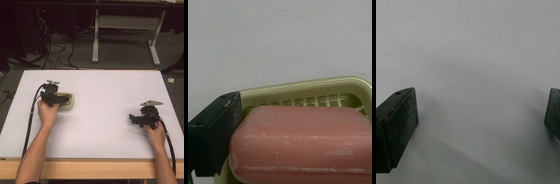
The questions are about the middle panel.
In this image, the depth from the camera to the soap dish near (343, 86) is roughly 13.1 cm.
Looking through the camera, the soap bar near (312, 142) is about 6.8 cm away.
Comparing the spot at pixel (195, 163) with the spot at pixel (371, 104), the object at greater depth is the spot at pixel (371, 104).
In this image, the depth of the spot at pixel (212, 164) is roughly 6.6 cm.
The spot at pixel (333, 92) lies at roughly 13.5 cm from the camera.
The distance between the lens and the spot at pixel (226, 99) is 8.6 cm.
